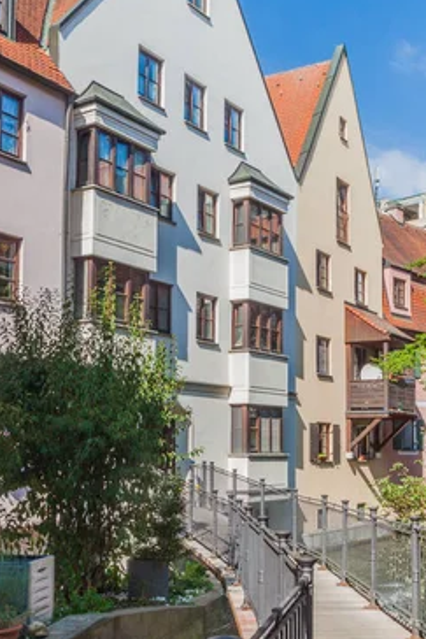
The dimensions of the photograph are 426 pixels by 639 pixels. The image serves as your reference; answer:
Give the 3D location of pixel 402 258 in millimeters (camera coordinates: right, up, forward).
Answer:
(8820, 2796, 37158)

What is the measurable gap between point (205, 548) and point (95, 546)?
20.4 feet

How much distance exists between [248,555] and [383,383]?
787 inches

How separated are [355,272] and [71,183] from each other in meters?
16.0

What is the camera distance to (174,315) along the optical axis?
75.9 ft

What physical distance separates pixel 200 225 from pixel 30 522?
663 inches

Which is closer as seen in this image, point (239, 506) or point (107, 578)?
point (107, 578)

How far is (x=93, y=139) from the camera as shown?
1984cm

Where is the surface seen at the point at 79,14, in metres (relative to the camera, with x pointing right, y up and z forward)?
(-3.35, 7.65, 21.03)

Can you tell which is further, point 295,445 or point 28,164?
point 295,445

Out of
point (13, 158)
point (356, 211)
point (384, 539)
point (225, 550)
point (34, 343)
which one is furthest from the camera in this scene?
point (356, 211)

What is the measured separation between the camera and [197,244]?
24.5 metres

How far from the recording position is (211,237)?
81.8 feet

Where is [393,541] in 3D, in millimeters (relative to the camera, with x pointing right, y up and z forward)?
(2573, -3157, 11045)

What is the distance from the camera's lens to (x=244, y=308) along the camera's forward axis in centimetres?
2533

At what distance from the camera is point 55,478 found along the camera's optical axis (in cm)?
866

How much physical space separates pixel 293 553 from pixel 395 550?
178 inches

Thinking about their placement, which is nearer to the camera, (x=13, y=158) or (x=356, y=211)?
(x=13, y=158)

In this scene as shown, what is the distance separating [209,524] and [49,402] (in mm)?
7814

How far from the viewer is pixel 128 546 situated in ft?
30.5

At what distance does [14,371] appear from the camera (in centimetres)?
909

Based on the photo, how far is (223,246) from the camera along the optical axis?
83.8 ft

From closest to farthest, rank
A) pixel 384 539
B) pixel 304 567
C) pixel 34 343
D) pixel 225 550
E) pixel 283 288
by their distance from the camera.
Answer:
pixel 304 567, pixel 34 343, pixel 384 539, pixel 225 550, pixel 283 288
